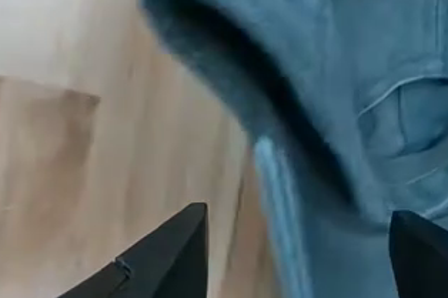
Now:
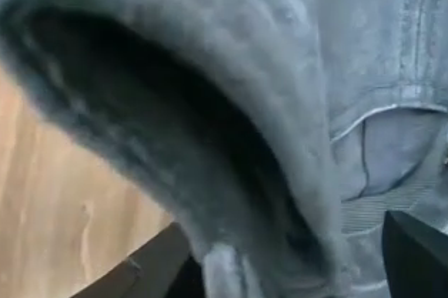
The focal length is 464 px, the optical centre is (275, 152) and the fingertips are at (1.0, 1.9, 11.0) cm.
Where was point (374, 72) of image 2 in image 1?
[402, 49]
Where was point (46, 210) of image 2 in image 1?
[167, 151]
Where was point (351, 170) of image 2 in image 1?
[389, 131]
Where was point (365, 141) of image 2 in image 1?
[401, 107]
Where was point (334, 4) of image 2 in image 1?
out of view
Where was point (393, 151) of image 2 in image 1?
[426, 115]
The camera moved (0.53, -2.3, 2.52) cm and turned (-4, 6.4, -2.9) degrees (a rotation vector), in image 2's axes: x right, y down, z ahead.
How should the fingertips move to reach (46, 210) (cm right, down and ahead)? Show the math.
Same point in image 1: (167, 151)
Lens distortion: small
With the camera's turn undone = (167, 151) rotated by (4, -6.4, 2.9) degrees = (111, 111)
Parallax in y = 111 − 210 = -99 px
Pixels from centre = 111 − 152 = -41 px
Depth = (focal length × move down − pixels from centre × move ahead) ÷ parallax = (464 × (-2.3) − (-41) × 2.52) ÷ (-99) = (-1067.2 − (-103.32)) ÷ (-99) = -963.88 ÷ (-99) = 9.7 cm
Right of the camera = (x − centre x) × depth ÷ focal length = (46 − 275) × 9.7 ÷ 464 = -4.8 cm
Down from the camera = (y − centre y) × depth ÷ focal length = (210 − 152) × 9.7 ÷ 464 = 1.2 cm
From the fingertips = (right, down, depth) − fingertips = (-4.8, 1.2, 9.7) − (1.0, 1.9, 11.0) = (-5.8, -0.7, -1.3) cm
Would closing now pinch that exact spot? no
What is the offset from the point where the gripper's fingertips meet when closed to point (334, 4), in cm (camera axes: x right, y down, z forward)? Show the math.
Same point in image 1: out of view, so can't triangulate
Depth ≈ 12.0 cm
Right of the camera = (x − centre x) × depth ÷ focal length = (334 − 275) × 12.0 ÷ 464 = 1.5 cm
Down from the camera = (y − centre y) × depth ÷ focal length = (4 − 152) × 12.0 ÷ 464 = -3.8 cm
From the fingertips = (right, down, depth) − fingertips = (1.5, -3.8, 12.0) − (1.0, 1.9, 11.0) = (0.5, -5.7, 1.0) cm
Would closing now pinch that exact spot? no
